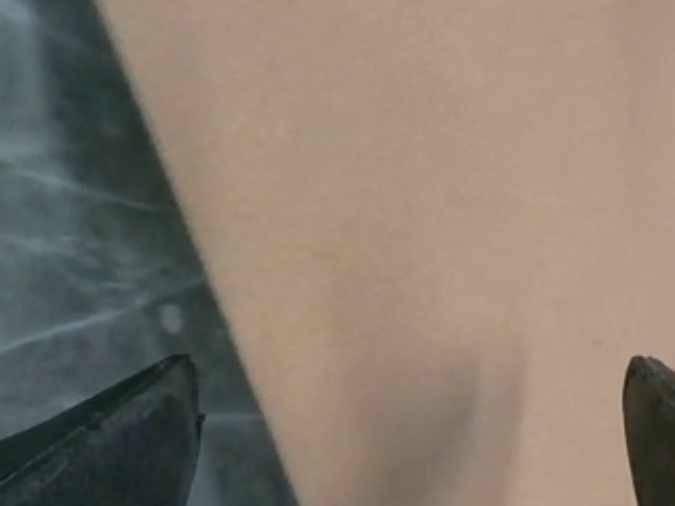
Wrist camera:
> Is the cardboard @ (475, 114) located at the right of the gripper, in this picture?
yes
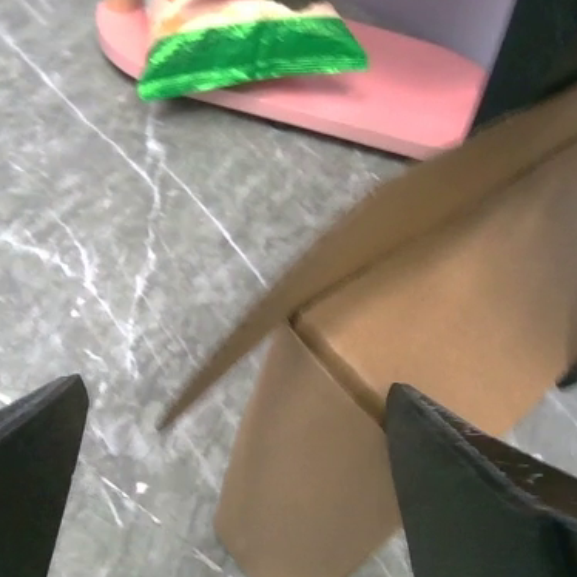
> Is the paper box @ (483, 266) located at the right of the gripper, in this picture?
yes
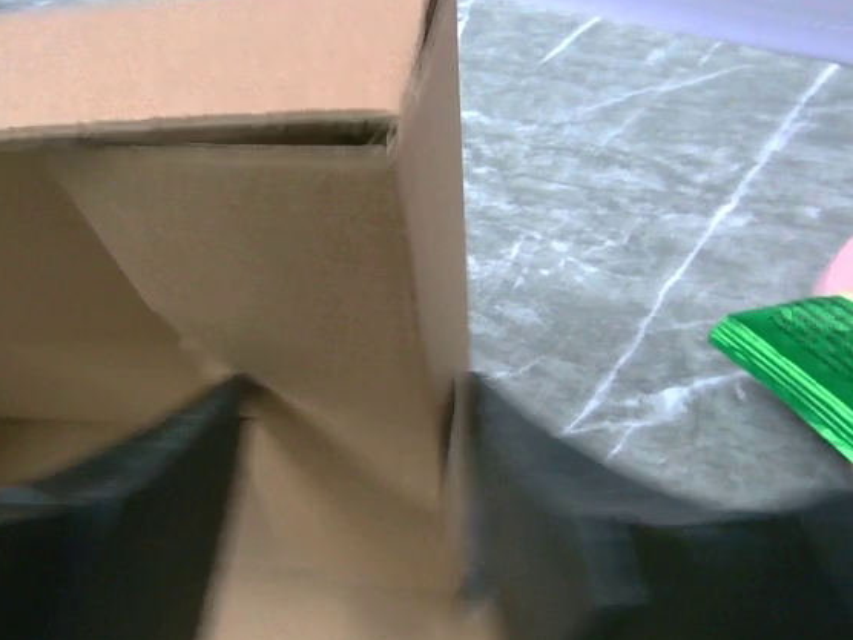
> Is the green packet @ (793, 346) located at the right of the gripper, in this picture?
yes
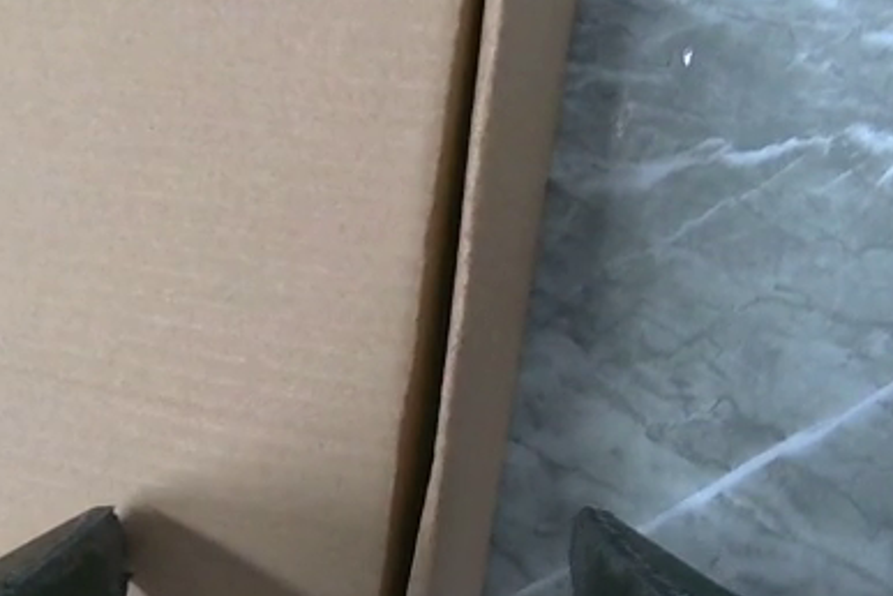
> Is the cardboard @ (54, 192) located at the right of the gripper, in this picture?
no
